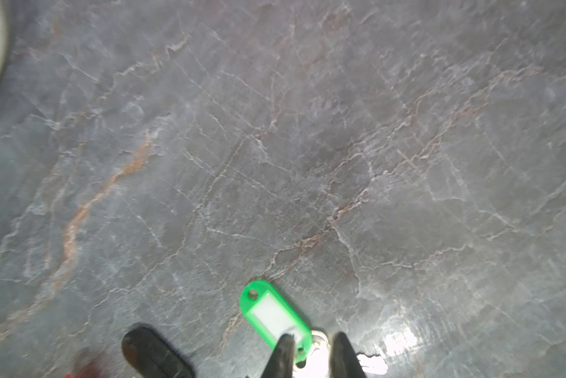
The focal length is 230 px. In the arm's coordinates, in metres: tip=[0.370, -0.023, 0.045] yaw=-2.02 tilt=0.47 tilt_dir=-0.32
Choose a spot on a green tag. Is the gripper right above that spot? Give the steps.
Green tag: at (268, 313)
Going straight down, the gripper lands at: (318, 302)
Gap right in the picture: about -0.028 m
Gap up in the picture: about -0.006 m
Picture right, in the arm's axes = (cos(yaw), sin(yaw)) = (cos(-2.02), sin(-2.02)) = (-0.434, -0.901)
Picture up, in the arm's axes = (-sin(yaw), cos(yaw)) = (0.901, -0.434)
Move = gap right * picture right + gap up * picture up = -0.028 * (-0.434, -0.901) + (-0.006) * (0.901, -0.434) = (0.007, 0.028) m
Goal = tip + move = (0.370, -0.023) + (0.007, 0.028) = (0.377, 0.005) m
Distance to move = sqrt(0.007^2 + 0.028^2) = 0.029 m
Lined up (within 0.02 m)? 0.029 >= 0.02, so no
